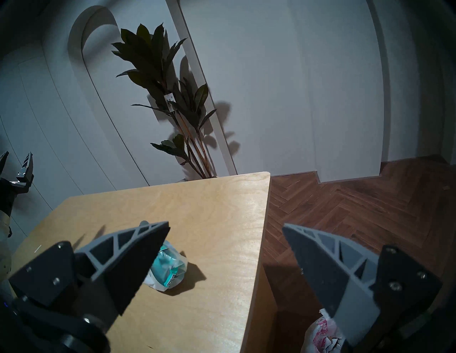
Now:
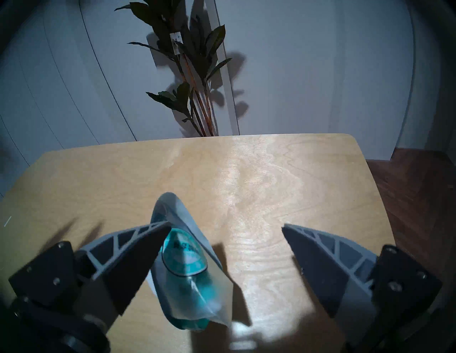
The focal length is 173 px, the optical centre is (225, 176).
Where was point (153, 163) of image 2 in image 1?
[143, 204]
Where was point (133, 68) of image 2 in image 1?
[139, 122]
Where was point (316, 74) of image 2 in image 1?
[293, 109]
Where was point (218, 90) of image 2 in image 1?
[210, 135]
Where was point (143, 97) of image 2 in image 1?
[149, 147]
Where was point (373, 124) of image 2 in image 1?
[353, 144]
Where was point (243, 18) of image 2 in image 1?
[223, 73]
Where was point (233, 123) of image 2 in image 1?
[227, 160]
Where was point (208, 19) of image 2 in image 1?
[193, 79]
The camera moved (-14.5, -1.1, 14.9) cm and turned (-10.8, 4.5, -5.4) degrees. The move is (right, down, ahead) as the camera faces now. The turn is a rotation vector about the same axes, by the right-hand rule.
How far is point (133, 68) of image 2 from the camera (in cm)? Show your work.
Same point in image 1: (139, 122)
Lens distortion: too large to triangulate
Depth by eye ≈ 143.9 cm
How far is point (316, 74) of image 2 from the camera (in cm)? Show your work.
Same point in image 1: (293, 109)
Lens distortion: too large to triangulate
Depth by eye ≈ 114.3 cm
